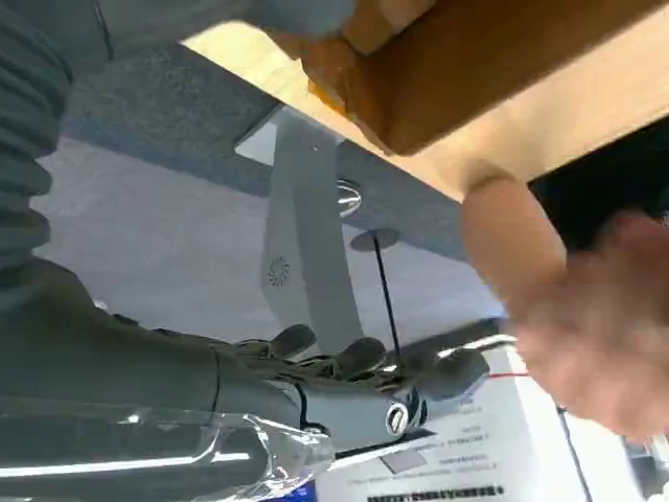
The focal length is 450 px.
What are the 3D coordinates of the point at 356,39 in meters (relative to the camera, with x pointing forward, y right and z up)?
(0.218, 0.011, 0.102)

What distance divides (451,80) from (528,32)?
0.034m

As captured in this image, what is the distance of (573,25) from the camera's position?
0.524ft

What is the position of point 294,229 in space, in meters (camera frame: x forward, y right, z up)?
(1.461, -0.128, 0.069)

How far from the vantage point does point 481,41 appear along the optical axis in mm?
185

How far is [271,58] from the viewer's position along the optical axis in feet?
1.058

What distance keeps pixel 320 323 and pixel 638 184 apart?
2.923 ft

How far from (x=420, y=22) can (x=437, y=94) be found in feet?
0.136

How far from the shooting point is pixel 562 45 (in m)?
0.161

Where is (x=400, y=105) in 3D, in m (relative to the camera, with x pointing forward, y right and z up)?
(0.209, 0.031, 0.068)

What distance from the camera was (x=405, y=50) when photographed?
0.701 ft

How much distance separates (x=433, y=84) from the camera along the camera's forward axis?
19.9 centimetres

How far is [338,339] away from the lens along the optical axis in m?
1.379

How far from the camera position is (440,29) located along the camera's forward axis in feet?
0.659

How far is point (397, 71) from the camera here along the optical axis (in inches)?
8.43
